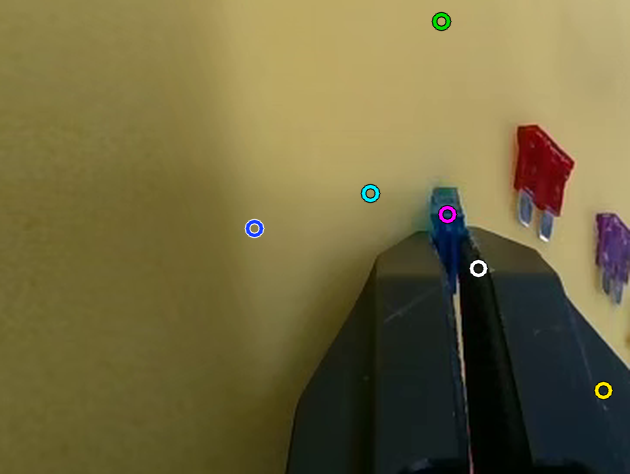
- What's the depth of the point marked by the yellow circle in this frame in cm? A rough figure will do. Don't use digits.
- Six centimetres.
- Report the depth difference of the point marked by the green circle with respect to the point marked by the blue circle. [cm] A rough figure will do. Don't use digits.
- Four centimetres.
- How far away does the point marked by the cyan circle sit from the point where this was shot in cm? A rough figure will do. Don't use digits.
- Ten centimetres.
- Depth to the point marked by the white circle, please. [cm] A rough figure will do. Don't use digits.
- Nine centimetres.
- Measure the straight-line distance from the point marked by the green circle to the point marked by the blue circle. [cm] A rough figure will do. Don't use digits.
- Six centimetres.
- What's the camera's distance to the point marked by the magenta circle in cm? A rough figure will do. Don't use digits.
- Ten centimetres.
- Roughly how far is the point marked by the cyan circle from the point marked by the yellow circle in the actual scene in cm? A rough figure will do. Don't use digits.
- Five centimetres.
